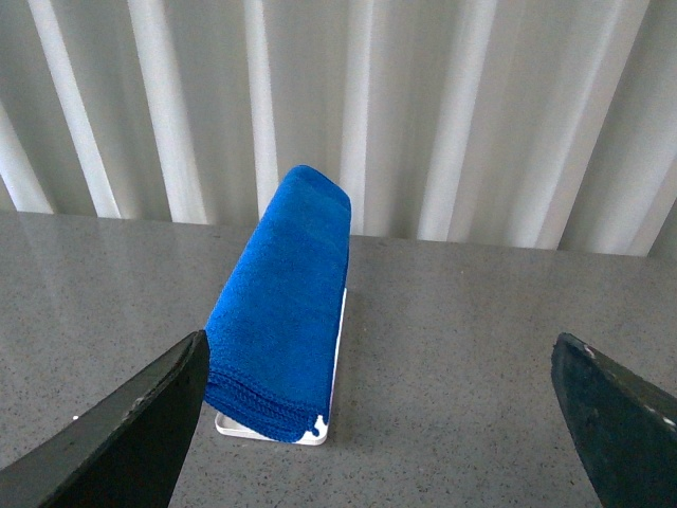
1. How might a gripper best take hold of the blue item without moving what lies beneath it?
Pinch a loose edge and lift gently
2. How far does the towel @ x=280, y=302 lie from the point of view of this shot?
Approx. 33.0 centimetres.
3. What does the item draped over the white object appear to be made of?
Soft fabric
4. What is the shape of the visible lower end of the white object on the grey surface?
It appears flat and narrow with rounded corners.
